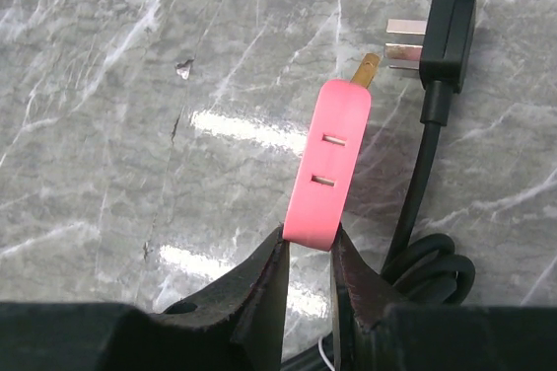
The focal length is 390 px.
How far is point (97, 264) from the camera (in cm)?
23.2
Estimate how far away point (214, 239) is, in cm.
21.2
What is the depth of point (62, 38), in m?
0.242
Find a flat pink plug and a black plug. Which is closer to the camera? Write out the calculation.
Flat pink plug: pixel (330, 152), depth ≈ 11.8 cm
Black plug: pixel (446, 37), depth ≈ 15.5 cm
Depths: 11.8 < 15.5
Answer: flat pink plug
